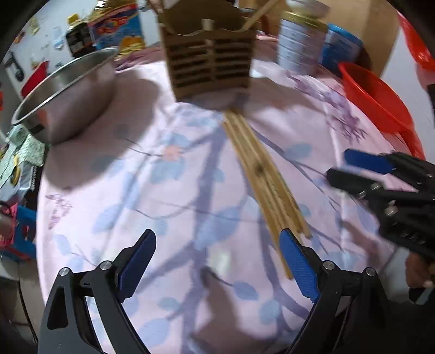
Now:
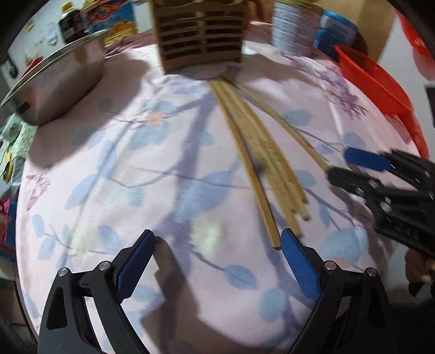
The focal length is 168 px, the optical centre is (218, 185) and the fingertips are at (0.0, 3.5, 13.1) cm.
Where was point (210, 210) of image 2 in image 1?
[223, 240]
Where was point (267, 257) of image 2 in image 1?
[267, 277]
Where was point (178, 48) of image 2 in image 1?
[189, 77]
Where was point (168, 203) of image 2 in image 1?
[189, 233]
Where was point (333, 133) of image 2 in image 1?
[332, 163]
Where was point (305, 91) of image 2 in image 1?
[308, 120]
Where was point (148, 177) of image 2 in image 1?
[169, 210]
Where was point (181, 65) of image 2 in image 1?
[192, 92]
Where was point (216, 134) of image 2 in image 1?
[227, 171]
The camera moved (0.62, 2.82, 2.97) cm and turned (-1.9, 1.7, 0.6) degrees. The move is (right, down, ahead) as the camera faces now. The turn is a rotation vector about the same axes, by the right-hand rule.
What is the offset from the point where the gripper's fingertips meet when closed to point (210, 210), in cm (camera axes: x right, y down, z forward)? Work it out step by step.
In image 1: (223, 240)
Lens distortion: small
With the camera's turn undone = (223, 240) rotated by (1.9, -1.7, -0.6) degrees = (219, 234)
Shift in y = 234 - 210 = 24 px
Pixels from centre = 234 - 185 = 49 px
Depth = (focal length * move down - pixels from centre * move ahead) / shift = (168 * 2.82 - 49 * 2.97) / 24 = (473.76 - 145.53) / 24 = 328.23 / 24 = 13.7 cm
Right of the camera = (x - centre x) * depth / focal length = (210 - 218) * 13.7 / 168 = -0.7 cm
Down from the camera = (y - centre y) * depth / focal length = (210 - 185) * 13.7 / 168 = 2.0 cm
Offset = (right, down, depth) - fingertips = (-0.7, 2.0, 13.7) - (0.0, 3.5, 13.1) = (-0.7, -1.5, 0.6) cm
Would the fingertips close on that exact spot? maybe
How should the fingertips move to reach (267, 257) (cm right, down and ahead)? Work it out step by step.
In image 1: (267, 277)
Lens distortion: too large to triangulate
Estimated depth ≈ 11.2 cm
Right of the camera ≈ 3.6 cm
Down from the camera ≈ 5.3 cm
Offset = (right, down, depth) - fingertips = (3.6, 5.3, 11.2) - (0.0, 3.5, 13.1) = (3.6, 1.8, -1.9) cm
Would the fingertips close on that exact spot? maybe
